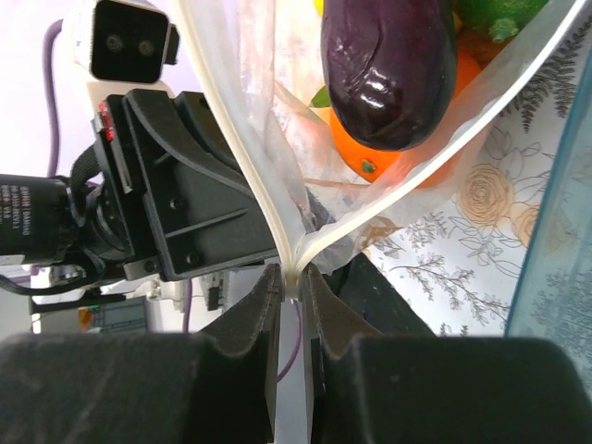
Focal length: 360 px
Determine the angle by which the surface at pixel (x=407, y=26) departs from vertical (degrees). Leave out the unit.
19

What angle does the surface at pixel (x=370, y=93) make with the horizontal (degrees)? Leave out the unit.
49

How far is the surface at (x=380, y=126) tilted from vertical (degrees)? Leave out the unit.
36

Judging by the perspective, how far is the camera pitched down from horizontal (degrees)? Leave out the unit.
25

